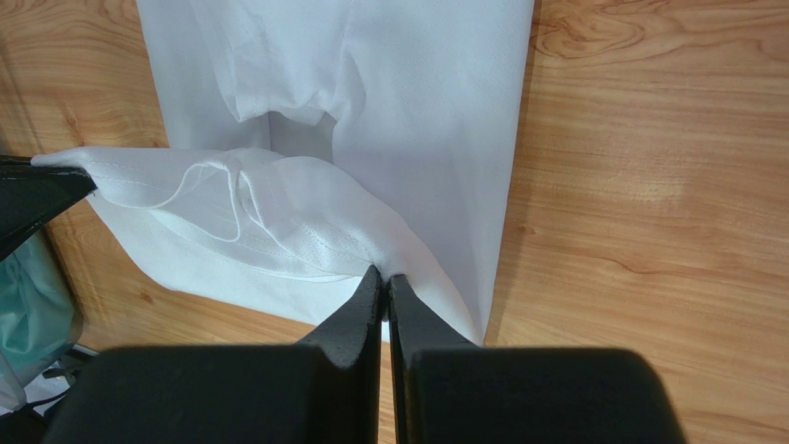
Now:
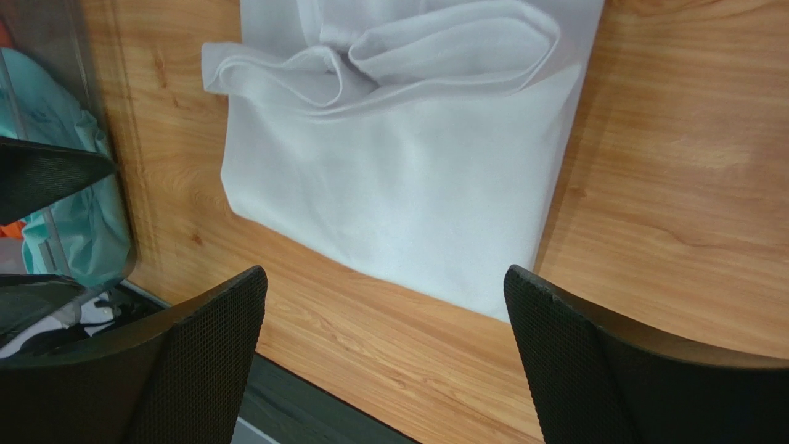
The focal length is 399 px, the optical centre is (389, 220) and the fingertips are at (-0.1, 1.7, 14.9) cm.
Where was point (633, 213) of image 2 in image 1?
[581, 246]
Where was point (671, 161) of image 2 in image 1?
[611, 197]
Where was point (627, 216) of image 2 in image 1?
[576, 249]
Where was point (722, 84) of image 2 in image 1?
[649, 123]
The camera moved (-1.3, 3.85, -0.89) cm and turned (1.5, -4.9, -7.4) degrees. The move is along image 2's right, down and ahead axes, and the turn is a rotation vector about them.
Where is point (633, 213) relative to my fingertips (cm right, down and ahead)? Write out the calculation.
Match in image 1: (581, 246)
Lens distortion: small
Without the rotation = (581, 246) rotated by (-1.5, 4.9, 7.4) degrees = (620, 286)
Parallax in y = 286 - 213 = 73 px
Pixels from centre = 286 - 220 = 66 px
Depth = (focal length × move down - pixels from centre × move ahead) / parallax = (399 × 3.85 - 66 × (-0.89)) / 73 = (1536.15 - (-58.74)) / 73 = 1594.89 / 73 = 21.8 cm
Right of the camera ≈ 13.5 cm
Down from the camera ≈ -0.4 cm
Offset = (right, down, depth) - fingertips = (13.5, -0.4, 21.8) - (-0.1, 1.7, 14.9) = (13.6, -2.1, 6.9) cm
Would closing now pinch that exact spot? no
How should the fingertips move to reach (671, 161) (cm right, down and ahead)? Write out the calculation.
Match in image 1: (611, 197)
Lens distortion: small
Without the rotation = (611, 197) rotated by (-1.5, 4.9, 7.4) degrees = (658, 239)
Parallax in y = 239 - 161 = 78 px
Pixels from centre = 239 - 220 = 19 px
Depth = (focal length × move down - pixels from centre × move ahead) / parallax = (399 × 3.85 - 19 × (-0.89)) / 78 = (1536.15 - (-16.91)) / 78 = 1553.06 / 78 = 19.9 cm
Right of the camera ≈ 14.2 cm
Down from the camera ≈ -3.0 cm
Offset = (right, down, depth) - fingertips = (14.2, -3.0, 19.9) - (-0.1, 1.7, 14.9) = (14.3, -4.7, 5.0) cm
Would closing now pinch that exact spot? no
